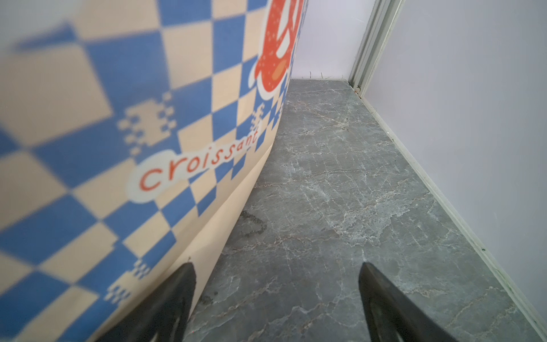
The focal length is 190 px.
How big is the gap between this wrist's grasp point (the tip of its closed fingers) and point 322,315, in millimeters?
87

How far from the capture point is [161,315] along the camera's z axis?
0.07 meters

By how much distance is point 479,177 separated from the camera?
0.810 ft

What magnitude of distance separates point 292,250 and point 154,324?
5.05 inches

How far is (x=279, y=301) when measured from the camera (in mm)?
152

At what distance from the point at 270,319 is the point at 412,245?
0.498 ft

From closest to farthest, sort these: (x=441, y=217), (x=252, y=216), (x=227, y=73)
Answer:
(x=227, y=73), (x=252, y=216), (x=441, y=217)

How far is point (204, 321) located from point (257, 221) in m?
0.08

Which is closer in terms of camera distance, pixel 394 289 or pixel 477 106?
pixel 394 289

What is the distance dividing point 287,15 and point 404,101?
35.2 centimetres

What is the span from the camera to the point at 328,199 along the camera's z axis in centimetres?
21.9

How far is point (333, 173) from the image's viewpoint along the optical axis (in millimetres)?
244

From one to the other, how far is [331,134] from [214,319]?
0.828 feet

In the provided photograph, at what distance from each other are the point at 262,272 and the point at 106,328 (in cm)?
11.7

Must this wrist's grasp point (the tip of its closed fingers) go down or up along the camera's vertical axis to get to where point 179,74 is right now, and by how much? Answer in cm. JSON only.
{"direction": "up", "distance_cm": 7.3}

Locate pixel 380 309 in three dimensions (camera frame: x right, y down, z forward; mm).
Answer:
(42, 55, 78)

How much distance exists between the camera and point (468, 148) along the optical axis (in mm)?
258

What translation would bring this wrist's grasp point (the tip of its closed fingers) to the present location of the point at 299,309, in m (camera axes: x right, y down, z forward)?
(0.019, 0.055, 0.055)

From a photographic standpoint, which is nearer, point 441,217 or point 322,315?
point 322,315

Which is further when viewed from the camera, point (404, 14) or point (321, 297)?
point (404, 14)

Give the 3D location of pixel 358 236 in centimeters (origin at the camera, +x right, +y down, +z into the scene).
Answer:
(8.2, 6.8, 19.3)

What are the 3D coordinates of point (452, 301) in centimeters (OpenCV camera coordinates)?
(14.9, 10.9, 16.3)

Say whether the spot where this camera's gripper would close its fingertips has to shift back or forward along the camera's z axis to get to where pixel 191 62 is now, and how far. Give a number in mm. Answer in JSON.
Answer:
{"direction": "back", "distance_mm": 42}

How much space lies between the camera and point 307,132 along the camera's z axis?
0.29 meters

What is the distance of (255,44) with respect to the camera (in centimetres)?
7.4

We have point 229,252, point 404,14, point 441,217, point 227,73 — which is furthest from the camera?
point 404,14

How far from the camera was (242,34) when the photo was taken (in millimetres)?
65
